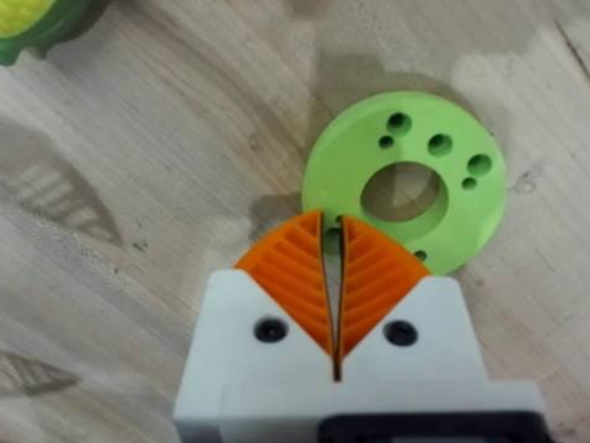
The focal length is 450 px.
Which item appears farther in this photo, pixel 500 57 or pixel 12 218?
pixel 12 218

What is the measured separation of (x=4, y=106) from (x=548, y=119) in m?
0.24

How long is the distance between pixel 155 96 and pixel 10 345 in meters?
0.18

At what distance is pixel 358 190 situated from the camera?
0.20m

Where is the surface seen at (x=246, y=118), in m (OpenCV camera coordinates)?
(-0.021, -0.045, 0.200)

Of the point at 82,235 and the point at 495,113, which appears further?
the point at 82,235

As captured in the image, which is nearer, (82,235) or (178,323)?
(82,235)

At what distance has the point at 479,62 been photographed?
182mm

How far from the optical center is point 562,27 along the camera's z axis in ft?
0.57

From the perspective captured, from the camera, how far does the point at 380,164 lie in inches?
7.50

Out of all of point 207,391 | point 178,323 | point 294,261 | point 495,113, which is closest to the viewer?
point 207,391

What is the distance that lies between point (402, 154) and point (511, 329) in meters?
0.13

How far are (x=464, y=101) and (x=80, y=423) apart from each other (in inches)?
11.67

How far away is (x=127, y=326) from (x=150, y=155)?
0.10 m

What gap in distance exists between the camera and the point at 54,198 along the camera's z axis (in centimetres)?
22.4

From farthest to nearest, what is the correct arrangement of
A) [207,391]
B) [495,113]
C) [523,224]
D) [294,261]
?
1. [523,224]
2. [495,113]
3. [294,261]
4. [207,391]

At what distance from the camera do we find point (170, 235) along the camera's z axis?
22.9 centimetres

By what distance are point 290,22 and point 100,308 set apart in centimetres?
18.0

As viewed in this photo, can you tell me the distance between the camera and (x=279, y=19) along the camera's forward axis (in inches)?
7.11

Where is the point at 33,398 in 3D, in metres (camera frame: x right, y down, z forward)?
(-0.160, 0.109, 0.288)

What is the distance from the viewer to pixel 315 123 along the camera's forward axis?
0.20 m

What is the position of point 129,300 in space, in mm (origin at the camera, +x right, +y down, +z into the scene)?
(-89, 43, 249)

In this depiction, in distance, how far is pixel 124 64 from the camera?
0.19m
